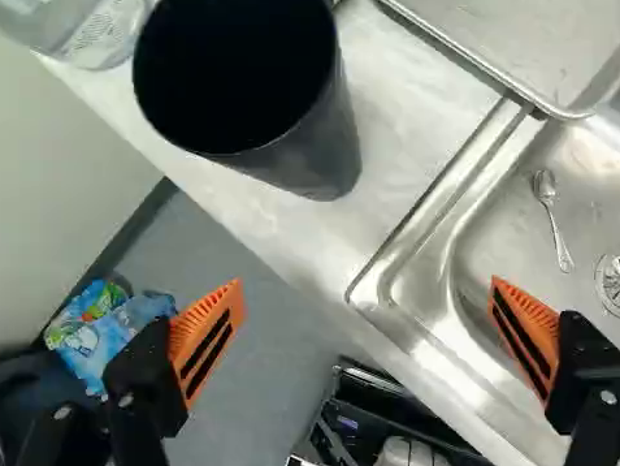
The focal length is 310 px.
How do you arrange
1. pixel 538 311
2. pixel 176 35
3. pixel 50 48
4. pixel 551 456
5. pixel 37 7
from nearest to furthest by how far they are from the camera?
1. pixel 538 311
2. pixel 176 35
3. pixel 551 456
4. pixel 37 7
5. pixel 50 48

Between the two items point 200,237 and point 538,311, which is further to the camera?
point 200,237

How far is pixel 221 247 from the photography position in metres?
1.264

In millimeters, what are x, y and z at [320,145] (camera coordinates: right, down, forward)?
(5, -42, 149)

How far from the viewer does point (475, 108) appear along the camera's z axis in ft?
0.827

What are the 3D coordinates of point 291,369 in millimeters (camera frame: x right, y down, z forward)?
(-57, 483, 1170)

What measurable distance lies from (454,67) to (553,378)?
0.261 m

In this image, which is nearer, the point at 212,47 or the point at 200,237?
the point at 212,47

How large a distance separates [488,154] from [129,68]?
36.6 centimetres

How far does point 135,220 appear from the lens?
1329 mm

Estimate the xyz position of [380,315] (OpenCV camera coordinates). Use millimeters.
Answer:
(61, 71, 265)

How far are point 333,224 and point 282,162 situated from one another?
0.145 meters

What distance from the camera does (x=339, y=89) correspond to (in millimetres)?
133

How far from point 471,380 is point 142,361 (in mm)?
237

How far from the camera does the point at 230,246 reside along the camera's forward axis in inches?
49.41

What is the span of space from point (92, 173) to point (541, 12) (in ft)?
3.978

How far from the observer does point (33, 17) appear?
273mm

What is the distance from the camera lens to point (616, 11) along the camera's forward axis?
21.8cm

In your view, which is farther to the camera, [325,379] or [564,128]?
[325,379]

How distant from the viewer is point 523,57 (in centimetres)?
23.9

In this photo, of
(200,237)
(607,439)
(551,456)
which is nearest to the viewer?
(607,439)

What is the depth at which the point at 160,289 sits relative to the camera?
1.323 metres

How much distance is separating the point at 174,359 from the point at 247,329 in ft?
3.753
